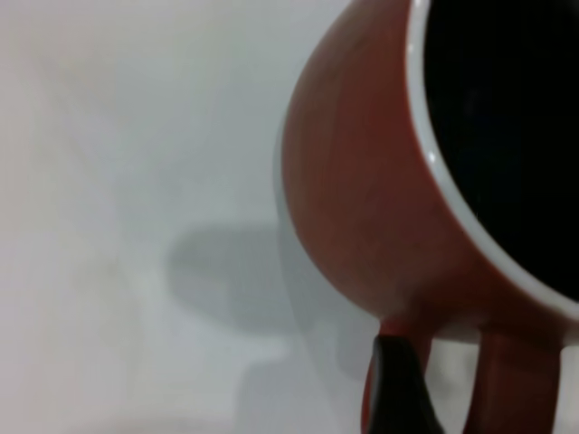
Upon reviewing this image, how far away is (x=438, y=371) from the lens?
7.35 inches

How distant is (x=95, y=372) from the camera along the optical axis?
0.530ft

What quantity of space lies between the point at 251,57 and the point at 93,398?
11.4 cm

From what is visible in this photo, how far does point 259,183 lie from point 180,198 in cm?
2.5

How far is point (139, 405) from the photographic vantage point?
0.537ft

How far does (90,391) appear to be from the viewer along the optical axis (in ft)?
0.528

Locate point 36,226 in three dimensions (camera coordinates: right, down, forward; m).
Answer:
(-0.071, 0.001, 0.160)

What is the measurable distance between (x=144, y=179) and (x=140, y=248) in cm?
2.1

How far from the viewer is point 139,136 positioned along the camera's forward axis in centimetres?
16.7

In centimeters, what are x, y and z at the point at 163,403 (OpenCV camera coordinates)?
(-3.6, 5.4, 16.5)

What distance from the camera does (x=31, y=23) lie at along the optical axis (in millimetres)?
162

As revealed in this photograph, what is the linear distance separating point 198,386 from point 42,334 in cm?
4.8

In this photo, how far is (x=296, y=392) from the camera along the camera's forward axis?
0.174 meters

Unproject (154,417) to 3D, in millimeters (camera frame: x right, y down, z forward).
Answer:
(-39, 58, 164)

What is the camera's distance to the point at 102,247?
164 millimetres

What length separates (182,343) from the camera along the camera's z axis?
0.167m

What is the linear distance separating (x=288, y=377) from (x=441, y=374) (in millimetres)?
53

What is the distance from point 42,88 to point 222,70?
53mm
